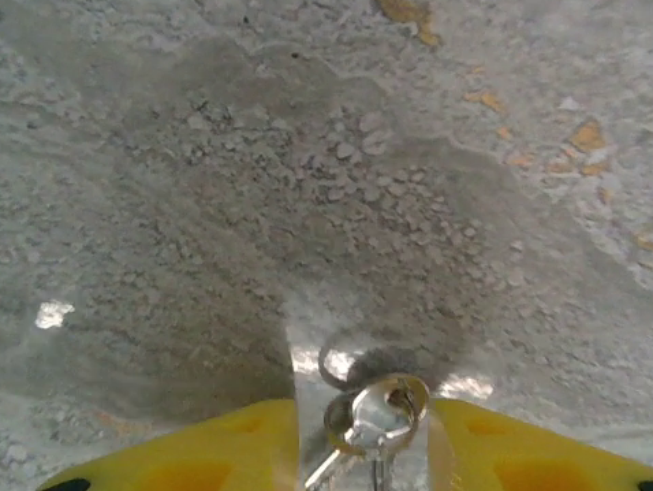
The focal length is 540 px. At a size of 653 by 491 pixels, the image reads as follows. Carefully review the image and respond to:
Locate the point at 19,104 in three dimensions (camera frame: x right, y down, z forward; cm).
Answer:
(-4.0, -1.8, 7.0)

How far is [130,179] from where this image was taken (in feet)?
0.249

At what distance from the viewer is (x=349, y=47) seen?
0.070 metres

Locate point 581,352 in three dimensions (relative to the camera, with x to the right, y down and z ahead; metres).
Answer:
(0.047, 0.020, 0.098)

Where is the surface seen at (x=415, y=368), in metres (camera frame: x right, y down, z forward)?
(0.016, 0.022, 0.096)

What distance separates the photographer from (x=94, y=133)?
0.073 m

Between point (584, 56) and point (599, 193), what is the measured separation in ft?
0.072

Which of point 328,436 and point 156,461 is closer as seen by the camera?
point 156,461

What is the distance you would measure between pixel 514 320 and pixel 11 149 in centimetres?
8.2

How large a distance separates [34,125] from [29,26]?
12mm

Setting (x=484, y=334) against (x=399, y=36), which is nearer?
(x=399, y=36)

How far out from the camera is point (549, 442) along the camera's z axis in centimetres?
7.2

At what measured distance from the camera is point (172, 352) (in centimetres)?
9.0

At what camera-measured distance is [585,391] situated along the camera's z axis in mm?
102

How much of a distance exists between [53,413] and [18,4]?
0.065 meters

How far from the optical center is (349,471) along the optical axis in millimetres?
106

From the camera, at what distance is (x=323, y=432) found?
10.1 centimetres

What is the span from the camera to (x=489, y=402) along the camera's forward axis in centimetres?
10.1

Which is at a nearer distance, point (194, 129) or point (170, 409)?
point (194, 129)

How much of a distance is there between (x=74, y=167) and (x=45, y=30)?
1.8 centimetres
